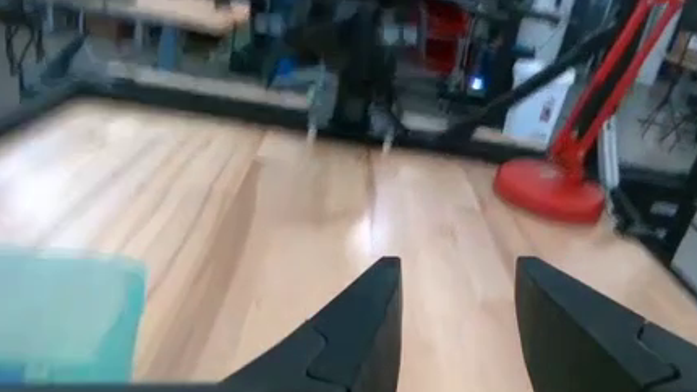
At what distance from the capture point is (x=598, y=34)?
69.6 cm

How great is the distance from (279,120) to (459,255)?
37.2 cm

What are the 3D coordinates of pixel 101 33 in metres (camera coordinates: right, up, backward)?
(-1.101, 0.735, -2.502)

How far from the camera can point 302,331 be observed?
74 millimetres

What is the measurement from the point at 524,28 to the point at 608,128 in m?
3.711

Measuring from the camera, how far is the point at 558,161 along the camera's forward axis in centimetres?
67.0

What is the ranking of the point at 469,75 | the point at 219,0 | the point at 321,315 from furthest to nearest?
the point at 469,75 → the point at 219,0 → the point at 321,315

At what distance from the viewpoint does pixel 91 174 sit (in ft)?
1.821

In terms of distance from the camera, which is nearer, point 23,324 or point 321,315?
point 321,315

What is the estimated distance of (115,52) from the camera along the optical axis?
2.522 metres

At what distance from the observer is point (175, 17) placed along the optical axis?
1.918m

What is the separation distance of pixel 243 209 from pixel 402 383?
0.258m

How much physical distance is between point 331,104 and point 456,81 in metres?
4.012

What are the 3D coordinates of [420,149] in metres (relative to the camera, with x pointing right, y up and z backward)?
(0.111, 0.070, -0.787)

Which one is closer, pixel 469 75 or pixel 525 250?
pixel 525 250

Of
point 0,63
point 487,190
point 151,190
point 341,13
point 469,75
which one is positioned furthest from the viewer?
point 469,75

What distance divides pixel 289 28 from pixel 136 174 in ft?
0.743

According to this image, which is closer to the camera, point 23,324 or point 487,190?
point 23,324

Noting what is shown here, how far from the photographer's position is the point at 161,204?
0.522 metres

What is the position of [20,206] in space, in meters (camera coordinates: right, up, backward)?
(-0.276, -0.009, -0.481)

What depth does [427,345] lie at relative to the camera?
1.267 feet

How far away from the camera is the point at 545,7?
13.294 feet

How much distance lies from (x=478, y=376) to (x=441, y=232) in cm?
21.2
